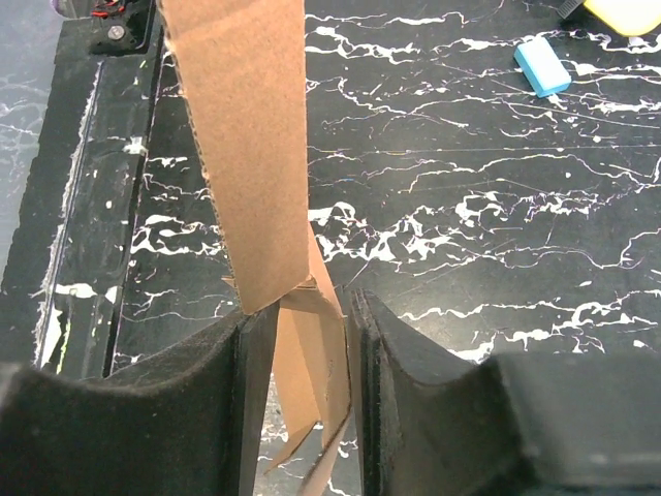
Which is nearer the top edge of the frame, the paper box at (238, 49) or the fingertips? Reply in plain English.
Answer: The paper box at (238, 49) is nearer the top of the frame than the fingertips.
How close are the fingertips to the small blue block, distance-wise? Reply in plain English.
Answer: About 37.3 centimetres from the small blue block.
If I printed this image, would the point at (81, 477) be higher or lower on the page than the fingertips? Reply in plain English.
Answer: The point at (81, 477) is lower in the image.
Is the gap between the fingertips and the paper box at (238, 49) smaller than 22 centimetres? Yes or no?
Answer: yes
